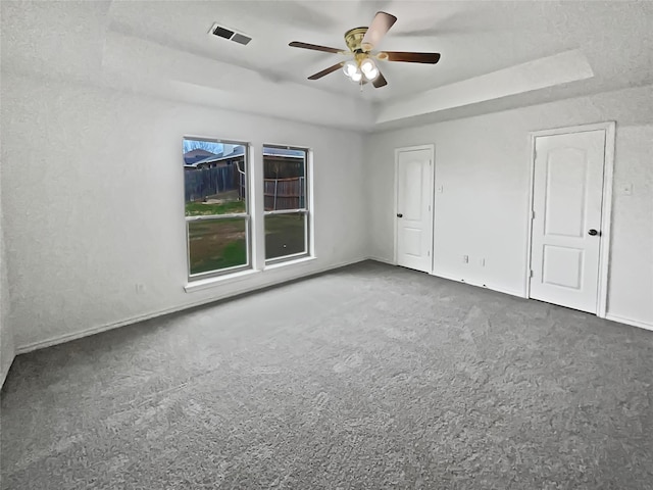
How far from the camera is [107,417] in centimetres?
216

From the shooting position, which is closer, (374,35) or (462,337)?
(374,35)

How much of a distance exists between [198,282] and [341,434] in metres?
2.88

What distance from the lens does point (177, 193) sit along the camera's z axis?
394 cm

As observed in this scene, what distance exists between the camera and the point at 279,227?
5359 millimetres

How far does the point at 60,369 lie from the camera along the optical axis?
275cm

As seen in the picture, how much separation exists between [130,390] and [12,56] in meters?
2.62

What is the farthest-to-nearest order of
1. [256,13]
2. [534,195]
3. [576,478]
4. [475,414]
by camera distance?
1. [534,195]
2. [256,13]
3. [475,414]
4. [576,478]

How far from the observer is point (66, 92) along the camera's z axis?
121 inches

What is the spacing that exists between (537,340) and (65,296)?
14.5ft

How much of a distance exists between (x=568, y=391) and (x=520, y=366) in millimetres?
369

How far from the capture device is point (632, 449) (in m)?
1.86

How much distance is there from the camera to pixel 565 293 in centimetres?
409

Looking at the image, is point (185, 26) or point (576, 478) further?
point (185, 26)

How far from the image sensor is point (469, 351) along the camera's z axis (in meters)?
2.99

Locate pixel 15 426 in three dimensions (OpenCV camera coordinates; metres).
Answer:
(-1.88, 1.09, 2.07)

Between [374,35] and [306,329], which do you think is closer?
[374,35]

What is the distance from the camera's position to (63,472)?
1.74m

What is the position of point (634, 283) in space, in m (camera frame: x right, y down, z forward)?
(3.21, 0.40, 3.57)

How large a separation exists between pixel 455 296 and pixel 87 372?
401 cm

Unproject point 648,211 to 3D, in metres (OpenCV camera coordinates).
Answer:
(3.23, -0.33, 3.44)

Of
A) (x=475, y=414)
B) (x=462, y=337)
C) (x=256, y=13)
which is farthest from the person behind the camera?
(x=462, y=337)

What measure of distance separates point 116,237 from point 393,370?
9.81 ft
